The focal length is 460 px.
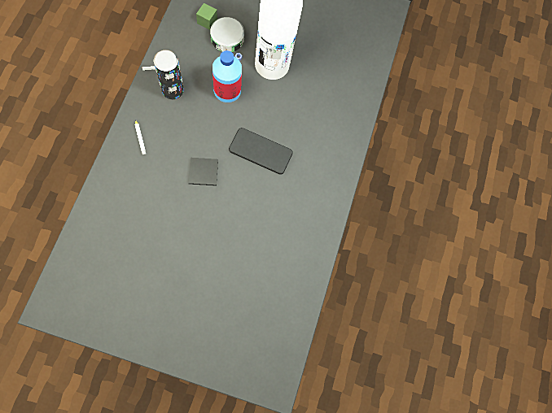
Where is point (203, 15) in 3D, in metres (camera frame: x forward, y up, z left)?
(1.160, 0.479, 0.182)

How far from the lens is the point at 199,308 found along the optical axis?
3.294ft

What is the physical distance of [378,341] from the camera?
5.870ft

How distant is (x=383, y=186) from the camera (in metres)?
1.964

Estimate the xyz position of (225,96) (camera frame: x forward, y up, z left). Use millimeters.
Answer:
(1114, 265, 122)

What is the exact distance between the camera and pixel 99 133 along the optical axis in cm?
190.9

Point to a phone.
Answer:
(260, 150)

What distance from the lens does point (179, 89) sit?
1098mm

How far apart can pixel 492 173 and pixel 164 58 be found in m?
1.576

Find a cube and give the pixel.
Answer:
[206, 15]

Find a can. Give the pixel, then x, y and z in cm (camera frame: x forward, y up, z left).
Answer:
[168,74], at (101.9, 29.1, 23.5)

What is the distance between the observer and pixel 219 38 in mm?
1149

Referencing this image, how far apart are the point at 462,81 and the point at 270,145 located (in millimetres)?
1414

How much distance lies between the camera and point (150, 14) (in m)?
2.083

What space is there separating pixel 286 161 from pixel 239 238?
0.216 metres

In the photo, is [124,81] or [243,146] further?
[124,81]

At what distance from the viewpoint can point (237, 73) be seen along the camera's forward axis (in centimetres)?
104.7

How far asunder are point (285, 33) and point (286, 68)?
6.10 inches

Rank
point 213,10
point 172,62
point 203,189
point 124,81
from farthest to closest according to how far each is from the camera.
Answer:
point 124,81 → point 213,10 → point 203,189 → point 172,62

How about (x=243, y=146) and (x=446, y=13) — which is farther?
(x=446, y=13)

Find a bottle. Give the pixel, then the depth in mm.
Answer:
(227, 77), 1041 mm
